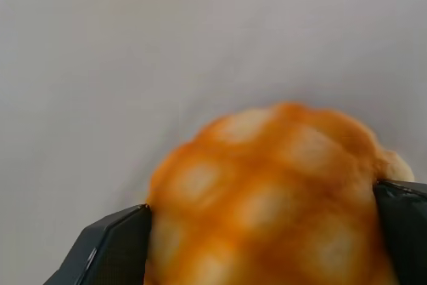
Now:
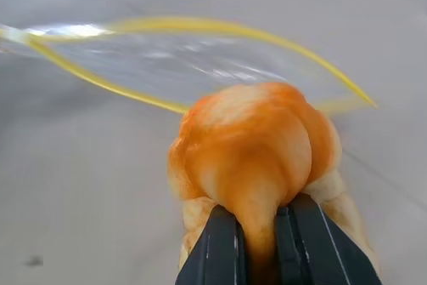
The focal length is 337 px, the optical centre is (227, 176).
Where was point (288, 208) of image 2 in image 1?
on the gripper
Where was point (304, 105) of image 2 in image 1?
moved
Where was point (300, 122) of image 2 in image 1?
moved
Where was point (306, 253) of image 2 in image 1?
on the gripper
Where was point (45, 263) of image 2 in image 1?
out of view
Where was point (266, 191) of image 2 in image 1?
moved
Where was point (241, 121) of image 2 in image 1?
moved
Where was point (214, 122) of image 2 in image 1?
moved
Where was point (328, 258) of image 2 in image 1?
on the gripper
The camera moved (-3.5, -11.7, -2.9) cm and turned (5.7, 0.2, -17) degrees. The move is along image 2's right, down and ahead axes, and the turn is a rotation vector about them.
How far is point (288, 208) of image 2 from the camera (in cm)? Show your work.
Match in image 1: it moves with the camera, so can't triangulate
Depth by eye ≈ 7.4 cm
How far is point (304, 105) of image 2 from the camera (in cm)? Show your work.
Match in image 1: it moved, so can't triangulate
Depth by eye ≈ 8.7 cm
